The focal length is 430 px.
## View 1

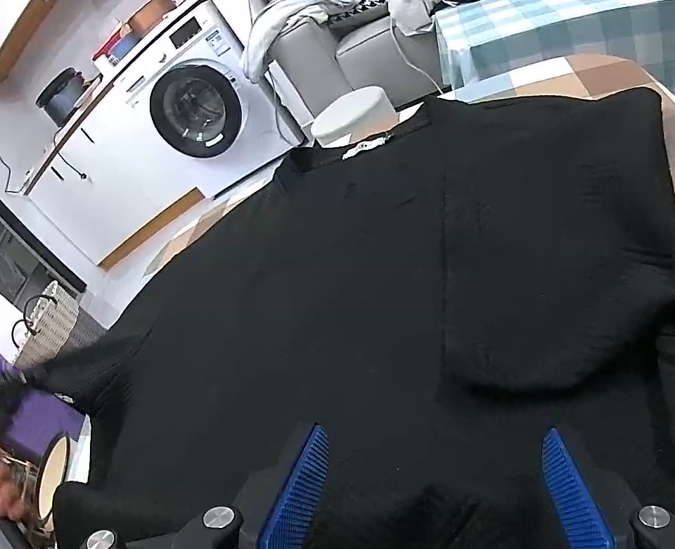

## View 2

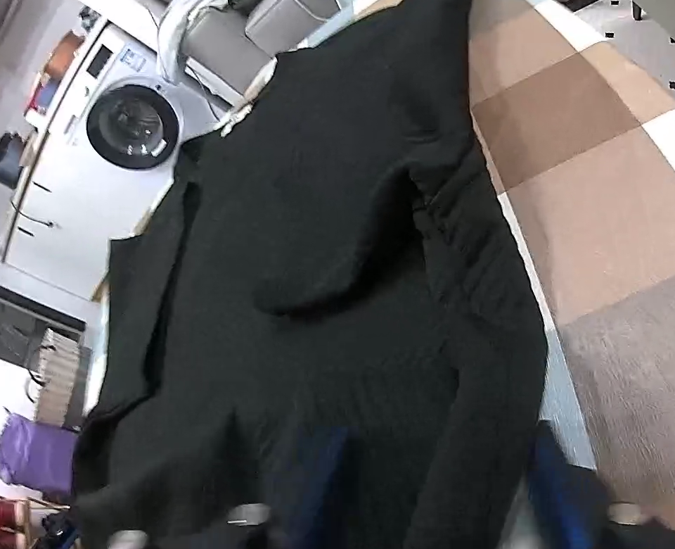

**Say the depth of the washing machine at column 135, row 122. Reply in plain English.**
The distance from the camera to the washing machine at column 135, row 122 is 2089 millimetres.

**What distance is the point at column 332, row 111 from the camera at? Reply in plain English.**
By my estimate, the point at column 332, row 111 is 298 millimetres from the camera.

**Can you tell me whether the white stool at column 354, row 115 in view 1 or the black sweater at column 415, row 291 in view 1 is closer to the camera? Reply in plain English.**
In the comparison between the white stool at column 354, row 115 in view 1 and the black sweater at column 415, row 291 in view 1, the closer to the camera is the black sweater.

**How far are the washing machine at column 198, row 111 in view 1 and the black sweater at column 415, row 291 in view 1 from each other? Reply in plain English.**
Straight-line distance, the washing machine at column 198, row 111 in view 1 to the black sweater at column 415, row 291 in view 1: 2262 millimetres.

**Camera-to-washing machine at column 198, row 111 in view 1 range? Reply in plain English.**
Seen from the camera, the washing machine at column 198, row 111 in view 1 lies at a depth of 2170 millimetres.

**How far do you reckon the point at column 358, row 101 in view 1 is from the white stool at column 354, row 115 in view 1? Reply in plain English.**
The real-world distance between the point at column 358, row 101 in view 1 and the white stool at column 354, row 115 in view 1 is approximately 119 millimetres.

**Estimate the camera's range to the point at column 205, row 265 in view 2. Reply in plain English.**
From where the picture was taken, the point at column 205, row 265 in view 2 is about 343 millimetres away.

